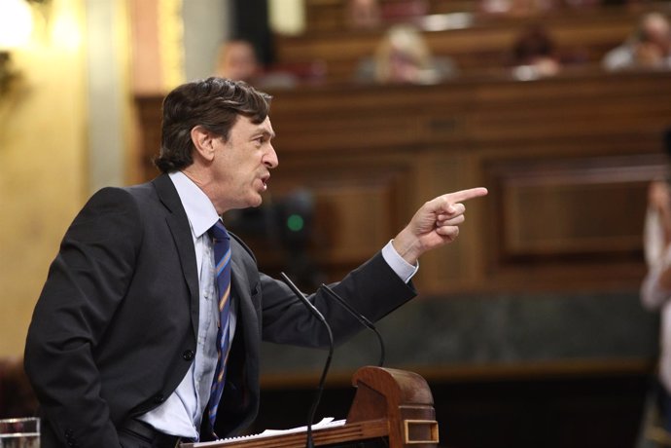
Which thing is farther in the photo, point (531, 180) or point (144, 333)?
point (531, 180)

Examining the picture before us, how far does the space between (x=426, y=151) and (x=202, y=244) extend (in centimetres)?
677

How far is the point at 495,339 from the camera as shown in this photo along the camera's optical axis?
431 inches

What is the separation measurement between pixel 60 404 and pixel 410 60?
8.89 metres

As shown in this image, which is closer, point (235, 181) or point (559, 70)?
point (235, 181)

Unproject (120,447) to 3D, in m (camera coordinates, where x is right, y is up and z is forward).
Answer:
(-0.39, -0.40, 4.18)

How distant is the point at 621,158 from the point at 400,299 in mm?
6541

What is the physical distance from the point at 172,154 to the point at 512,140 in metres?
6.77

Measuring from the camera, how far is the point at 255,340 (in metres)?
4.81

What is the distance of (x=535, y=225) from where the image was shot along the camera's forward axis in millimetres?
11289

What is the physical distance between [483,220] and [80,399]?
7.26 metres

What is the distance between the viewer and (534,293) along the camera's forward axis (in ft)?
36.3

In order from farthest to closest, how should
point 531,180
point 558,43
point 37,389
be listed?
point 558,43 → point 531,180 → point 37,389

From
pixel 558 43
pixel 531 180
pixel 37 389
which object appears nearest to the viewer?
pixel 37 389

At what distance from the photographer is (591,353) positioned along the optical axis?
10937mm

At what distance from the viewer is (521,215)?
11320 mm

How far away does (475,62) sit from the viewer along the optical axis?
53.0 ft

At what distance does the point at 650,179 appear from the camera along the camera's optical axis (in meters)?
11.3

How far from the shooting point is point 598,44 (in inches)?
637

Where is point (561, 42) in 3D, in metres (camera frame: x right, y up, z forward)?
(1.57, 1.26, 16.06)

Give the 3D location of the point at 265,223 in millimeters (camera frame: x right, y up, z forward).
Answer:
(-338, 2, 11273)

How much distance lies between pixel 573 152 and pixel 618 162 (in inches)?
9.0

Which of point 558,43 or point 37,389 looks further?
point 558,43
